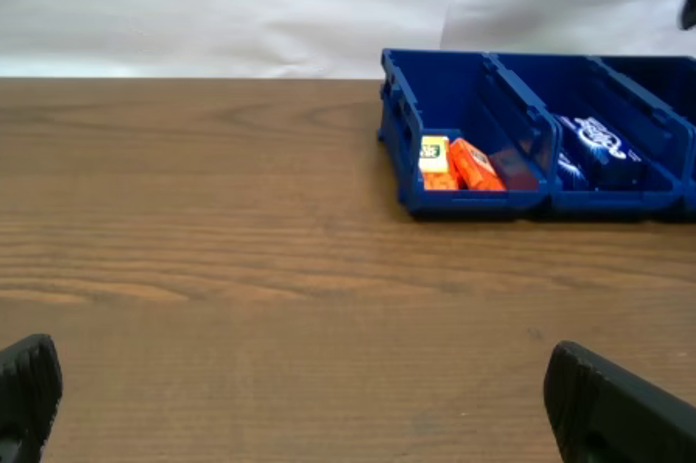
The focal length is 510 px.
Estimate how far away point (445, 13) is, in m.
0.570
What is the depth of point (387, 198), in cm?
41.4
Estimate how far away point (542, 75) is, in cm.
47.6
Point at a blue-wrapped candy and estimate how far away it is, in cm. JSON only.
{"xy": [611, 165], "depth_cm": 37.9}
